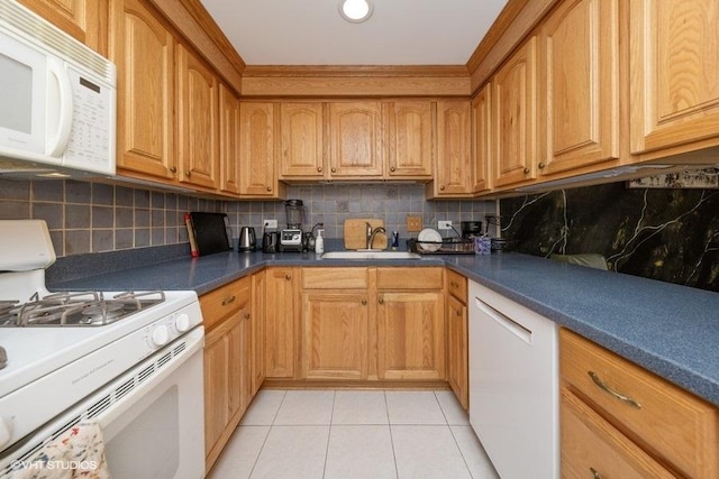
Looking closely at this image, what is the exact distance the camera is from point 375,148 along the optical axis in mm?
2396

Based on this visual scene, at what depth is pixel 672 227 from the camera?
1.22 meters

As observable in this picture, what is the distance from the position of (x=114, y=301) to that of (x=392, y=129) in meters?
1.98

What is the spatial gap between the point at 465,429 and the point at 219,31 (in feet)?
8.48

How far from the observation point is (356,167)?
7.88ft

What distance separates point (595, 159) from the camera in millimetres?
1174

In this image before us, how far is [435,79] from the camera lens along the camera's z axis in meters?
2.32

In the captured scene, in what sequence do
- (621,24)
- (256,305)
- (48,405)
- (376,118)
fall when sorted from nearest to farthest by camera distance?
(48,405), (621,24), (256,305), (376,118)

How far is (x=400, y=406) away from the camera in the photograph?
1.94 m

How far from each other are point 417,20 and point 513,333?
1.67m

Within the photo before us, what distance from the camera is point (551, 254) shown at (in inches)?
77.8

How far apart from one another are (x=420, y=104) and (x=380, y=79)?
34 cm

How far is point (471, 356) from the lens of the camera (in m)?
1.62

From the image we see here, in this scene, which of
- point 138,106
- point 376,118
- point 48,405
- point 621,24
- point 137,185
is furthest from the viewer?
point 376,118

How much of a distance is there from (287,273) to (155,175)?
0.92m

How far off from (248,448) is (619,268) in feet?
6.32

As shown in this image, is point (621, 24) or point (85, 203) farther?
point (85, 203)

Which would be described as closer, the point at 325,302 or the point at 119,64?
the point at 119,64

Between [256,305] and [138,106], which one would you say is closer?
[138,106]

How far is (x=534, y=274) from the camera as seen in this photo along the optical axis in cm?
146

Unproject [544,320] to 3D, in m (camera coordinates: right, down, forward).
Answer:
(0.55, 0.24, 0.97)

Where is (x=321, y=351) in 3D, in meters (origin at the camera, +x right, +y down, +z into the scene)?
(-0.24, 0.72, 2.09)

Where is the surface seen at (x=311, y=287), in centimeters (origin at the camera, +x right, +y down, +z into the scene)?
(-30, 31, 208)
